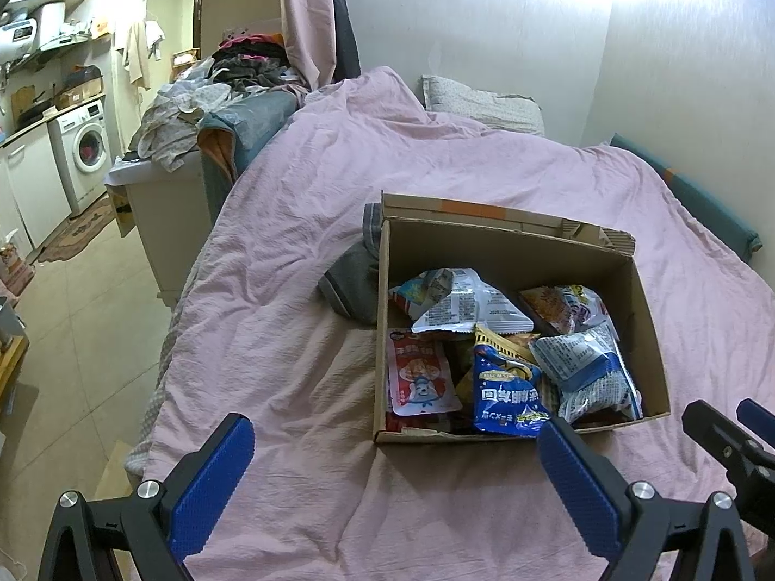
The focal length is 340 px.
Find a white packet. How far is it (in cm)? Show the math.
Position in the image: (475, 303)
Edges: (472, 331), (473, 270)
Size in pixels = √((473 − 472)² + (331 − 270)²) = 61 px
Actual size ≈ 5.6 cm
Depth = focal length × actual size ÷ size in pixels = 340 × 5.6 ÷ 61 = 31.2 cm
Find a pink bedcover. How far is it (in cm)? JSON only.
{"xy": [345, 551], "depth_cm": 20.7}
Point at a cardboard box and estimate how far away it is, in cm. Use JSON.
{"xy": [515, 249], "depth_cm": 31.0}
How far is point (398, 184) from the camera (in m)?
0.631
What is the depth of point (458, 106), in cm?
125.8
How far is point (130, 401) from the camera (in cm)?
74.7
